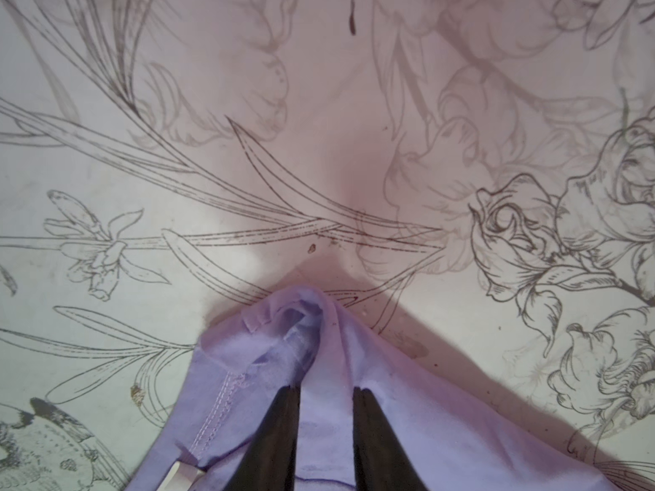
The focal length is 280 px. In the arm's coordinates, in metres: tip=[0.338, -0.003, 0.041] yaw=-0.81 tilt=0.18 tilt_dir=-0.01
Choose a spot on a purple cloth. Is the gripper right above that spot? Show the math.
Purple cloth: at (293, 340)
Spot straight below the gripper: (322, 365)
Offset right in the picture ≈ -0.011 m
Offset up in the picture ≈ 0.005 m
Picture right, in the arm's axes = (cos(yaw), sin(yaw)) = (cos(-0.81), sin(-0.81)) = (0.689, -0.724)
Picture up, in the arm's axes = (-sin(yaw), cos(yaw)) = (0.724, 0.689)
Move = offset right · picture right + offset up · picture up = -0.011 · (0.689, -0.724) + 0.005 · (0.724, 0.689) = (-0.004, 0.011) m
New position = tip + move = (0.338, -0.003) + (-0.004, 0.011) = (0.334, 0.008) m
Distance to move = √((-0.004)² + 0.011²) = 0.012 m
Lined up (within 0.02 m)? 0.012 < 0.02, so yes
